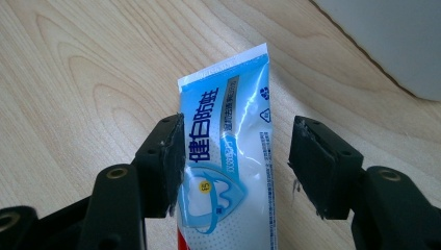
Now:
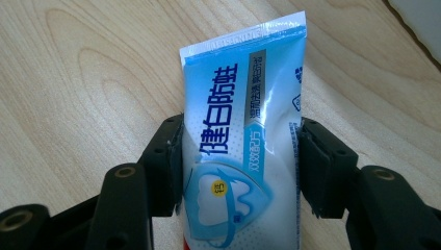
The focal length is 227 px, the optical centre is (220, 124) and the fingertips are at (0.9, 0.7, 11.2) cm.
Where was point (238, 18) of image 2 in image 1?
[221, 51]
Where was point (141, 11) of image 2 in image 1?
[143, 52]
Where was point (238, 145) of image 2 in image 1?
[217, 153]
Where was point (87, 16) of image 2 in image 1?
[100, 59]
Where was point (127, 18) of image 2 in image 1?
[131, 58]
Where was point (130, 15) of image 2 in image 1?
[134, 55]
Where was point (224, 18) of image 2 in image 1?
[209, 53]
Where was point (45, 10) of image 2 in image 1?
[68, 58]
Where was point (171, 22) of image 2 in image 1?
[166, 59]
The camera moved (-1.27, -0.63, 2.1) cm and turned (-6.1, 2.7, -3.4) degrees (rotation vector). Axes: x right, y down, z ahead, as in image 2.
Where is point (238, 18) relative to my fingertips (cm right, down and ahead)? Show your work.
In image 1: (221, 51)
Lens distortion: small
Corrected for the turn = (221, 51) rotated by (6.1, -2.7, 3.4) degrees = (215, 23)
Parallax in x = 215 - 238 = -23 px
Pixels from centre = 215 - 220 = -5 px
Depth = (focal length × move right - pixels from centre × move ahead) / parallax = (227 × (-1.27) - (-5) × 2.1) / (-23) = (-288.29 - (-10.5)) / (-23) = -277.79 / (-23) = 12.1 cm
Right of the camera = (x - centre x) × depth / focal length = (238 - 220) × 12.1 / 227 = 1.0 cm
Down from the camera = (y - centre y) × depth / focal length = (18 - 124) × 12.1 / 227 = -5.7 cm
Offset = (right, down, depth) - fingertips = (1.0, -5.7, 12.1) - (0.9, 0.7, 11.2) = (0.1, -6.4, 0.9) cm
Between the fingers? no
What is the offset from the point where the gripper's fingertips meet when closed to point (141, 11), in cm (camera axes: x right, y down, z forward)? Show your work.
In image 1: (143, 52)
Lens distortion: small
Corrected for the turn = (143, 52) rotated by (6.1, -2.7, 3.4) degrees = (133, 18)
Parallax in x = 133 - 141 = -8 px, too small to triangulate
Depth ≈ 11.9 cm
Right of the camera = (x - centre x) × depth / focal length = (141 - 220) × 11.9 / 227 = -4.1 cm
Down from the camera = (y - centre y) × depth / focal length = (11 - 124) × 11.9 / 227 = -5.9 cm
Offset = (right, down, depth) - fingertips = (-4.1, -5.9, 11.9) - (0.9, 0.7, 11.2) = (-5.0, -6.6, 0.7) cm
Between the fingers? no
